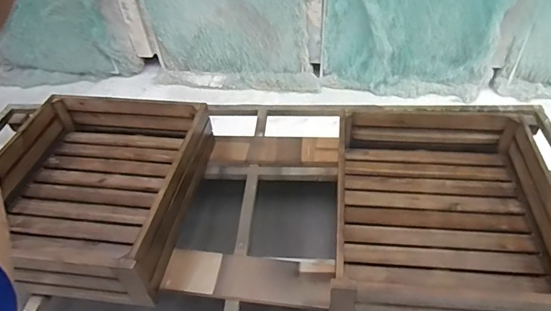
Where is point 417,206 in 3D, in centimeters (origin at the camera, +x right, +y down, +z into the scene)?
(37.3, 13.3, 103.6)

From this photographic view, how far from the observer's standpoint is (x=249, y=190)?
47.04 inches

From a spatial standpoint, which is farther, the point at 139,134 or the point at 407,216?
the point at 139,134

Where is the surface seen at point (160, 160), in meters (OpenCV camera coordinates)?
(-0.347, 0.016, 1.243)

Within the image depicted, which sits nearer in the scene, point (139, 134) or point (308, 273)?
point (308, 273)

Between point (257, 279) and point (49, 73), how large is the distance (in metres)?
2.237

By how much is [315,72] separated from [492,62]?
1.017m

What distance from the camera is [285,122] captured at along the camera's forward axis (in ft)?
7.316

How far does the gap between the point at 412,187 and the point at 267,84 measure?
160.3 cm

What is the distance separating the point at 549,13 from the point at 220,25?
1.775 m

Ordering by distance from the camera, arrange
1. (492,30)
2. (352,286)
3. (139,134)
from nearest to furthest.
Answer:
(352,286), (139,134), (492,30)

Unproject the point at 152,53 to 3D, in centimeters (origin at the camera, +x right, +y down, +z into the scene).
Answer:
(-79.1, -65.9, 265.4)

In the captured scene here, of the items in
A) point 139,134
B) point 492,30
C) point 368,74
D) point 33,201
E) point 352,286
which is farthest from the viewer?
point 368,74

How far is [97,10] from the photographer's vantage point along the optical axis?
2.369 meters

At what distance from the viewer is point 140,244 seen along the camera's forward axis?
0.876 metres

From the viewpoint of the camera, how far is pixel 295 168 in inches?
49.51

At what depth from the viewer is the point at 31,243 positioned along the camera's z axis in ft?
3.442

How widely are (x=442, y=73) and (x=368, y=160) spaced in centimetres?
148.9

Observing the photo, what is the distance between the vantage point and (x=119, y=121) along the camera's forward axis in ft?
4.279

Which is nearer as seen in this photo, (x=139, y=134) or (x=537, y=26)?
(x=139, y=134)

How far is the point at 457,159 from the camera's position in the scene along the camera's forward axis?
1161mm

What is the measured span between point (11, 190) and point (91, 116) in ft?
1.006

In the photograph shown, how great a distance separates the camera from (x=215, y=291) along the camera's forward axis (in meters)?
0.959
